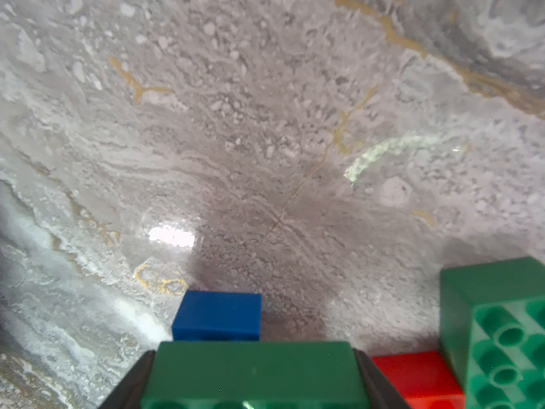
<question>Looking at the picture, are the fingertips to the right or to the left of the small blue brick at (216,315)?</question>
<answer>right</answer>
<question>If the gripper moves 3 centimeters forward, will its fingertips undershoot the small blue brick at (216,315)? Yes or no?</question>
<answer>no</answer>
<question>From the gripper's fingertips, is the dark green brick at (253,380) at most 3 centimeters away in a straight line? Yes or no?</question>
<answer>yes</answer>
